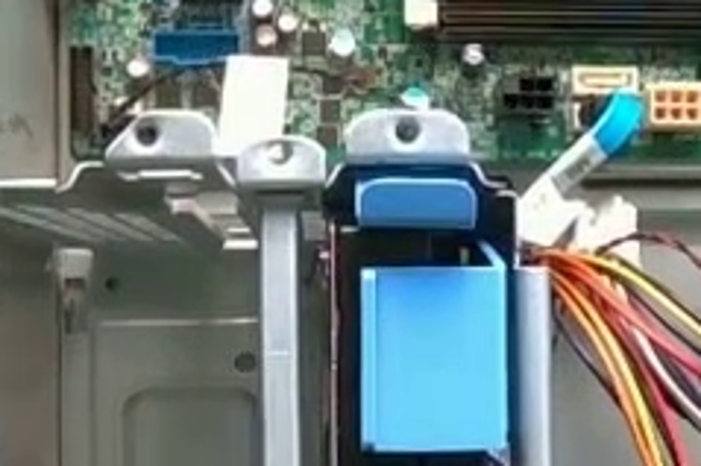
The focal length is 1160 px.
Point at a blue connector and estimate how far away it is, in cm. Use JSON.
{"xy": [180, 45], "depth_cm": 30.0}
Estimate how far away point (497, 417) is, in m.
0.17
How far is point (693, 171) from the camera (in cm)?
32.0
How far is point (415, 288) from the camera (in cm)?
16.5
